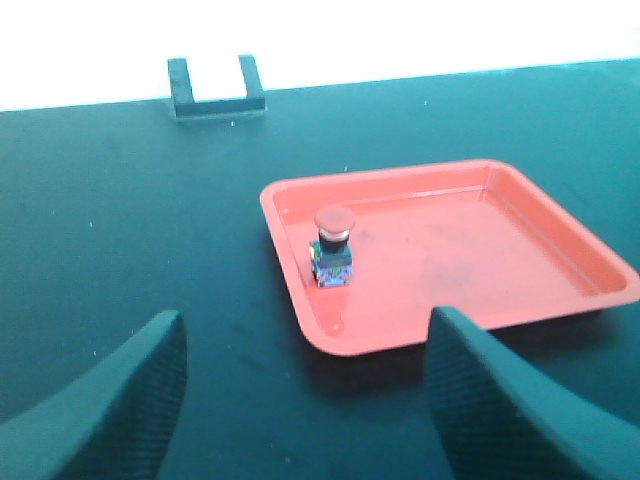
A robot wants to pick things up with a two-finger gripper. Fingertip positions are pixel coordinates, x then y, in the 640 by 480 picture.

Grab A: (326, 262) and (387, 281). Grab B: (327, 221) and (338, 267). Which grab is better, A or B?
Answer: B

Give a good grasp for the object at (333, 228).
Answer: [[304, 241], [363, 245]]

